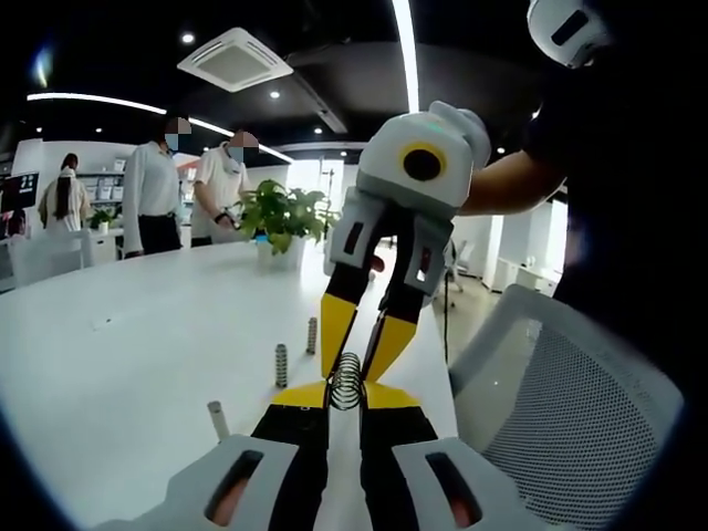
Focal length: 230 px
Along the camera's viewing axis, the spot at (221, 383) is 0.234 meters out.
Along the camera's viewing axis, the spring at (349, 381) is 0.120 meters out.
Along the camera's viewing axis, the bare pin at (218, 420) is 0.138 meters out.
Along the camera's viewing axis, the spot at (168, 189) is 0.869 meters out.
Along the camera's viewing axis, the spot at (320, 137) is 4.501 meters out.
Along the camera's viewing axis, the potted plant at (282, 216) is 0.773 meters out.
